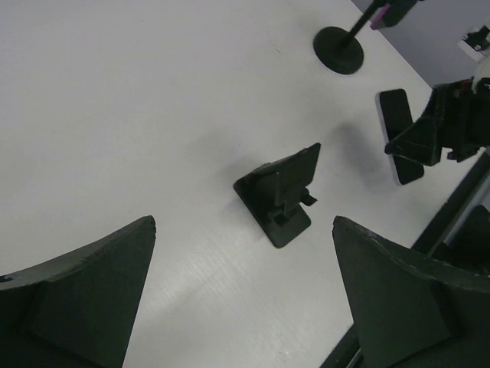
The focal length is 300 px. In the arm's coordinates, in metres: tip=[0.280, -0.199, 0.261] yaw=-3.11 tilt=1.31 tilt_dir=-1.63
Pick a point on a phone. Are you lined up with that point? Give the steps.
Phone: pixel (392, 103)
Spot straight below the gripper: (182, 280)
Error right in the image: about 0.282 m
Error up in the image: about 0.259 m
Image right, in the arm's axes = (cos(yaw), sin(yaw)) = (cos(-3.11), sin(-3.11)) = (-1.000, -0.032)
Image up, in the arm's axes = (-sin(yaw), cos(yaw)) = (0.032, -1.000)
Move = error right * image right + error up * image up = 0.282 * (-1.000, -0.032) + 0.259 * (0.032, -1.000) = (-0.274, -0.268) m
Target = tip + move = (0.280, -0.199) + (-0.274, -0.268) = (0.006, -0.467) m
Distance to move = sqrt((-0.274)^2 + (-0.268)^2) = 0.383 m
Lined up (within 0.02 m)? 0.383 >= 0.02, so no
